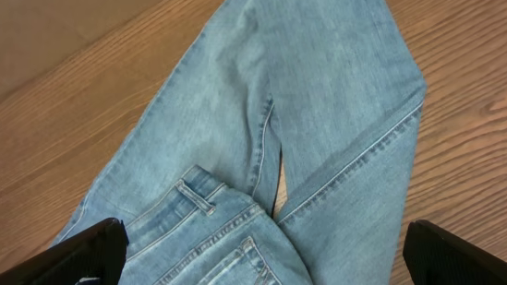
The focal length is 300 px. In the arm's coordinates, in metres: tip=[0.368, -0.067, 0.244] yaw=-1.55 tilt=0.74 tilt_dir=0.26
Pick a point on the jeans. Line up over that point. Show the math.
Jeans: at (295, 81)
Where the gripper would land: (313, 219)
Gap right in the image ≈ -0.016 m
Gap up in the image ≈ 0.168 m
Image right, in the arm's axes = (cos(yaw), sin(yaw)) = (cos(-1.55), sin(-1.55)) = (0.021, -1.000)
Image up, in the arm's axes = (-sin(yaw), cos(yaw)) = (1.000, 0.021)
Move = gap right · image right + gap up · image up = -0.016 · (0.021, -1.000) + 0.168 · (1.000, 0.021) = (0.168, 0.020) m
Target = tip + move = (0.368, -0.067) + (0.168, 0.020) = (0.536, -0.047) m
Distance to move = √(0.168² + 0.020²) = 0.169 m
Already lined up (within 0.02 m)? 0.169 ≥ 0.02, so no
